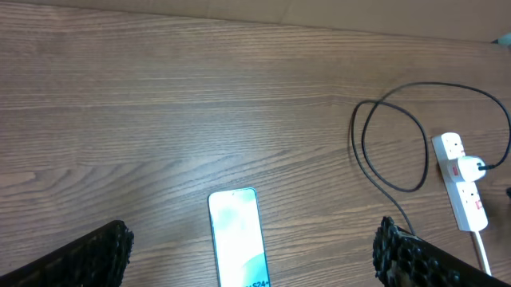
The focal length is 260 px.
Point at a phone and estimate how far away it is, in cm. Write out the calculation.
Position in the image: (242, 265)
Opposite edges: (214, 243), (262, 236)
Apparent size = √((262 - 214)² + (243 - 236)²) = 49 px
Physical size ≈ 7.5 cm
Distance = focal length · physical size / apparent size = 260 · 7.5 / 49 = 39.8 cm
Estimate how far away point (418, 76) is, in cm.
61.5
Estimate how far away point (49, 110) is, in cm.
36.0
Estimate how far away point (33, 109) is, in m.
0.35
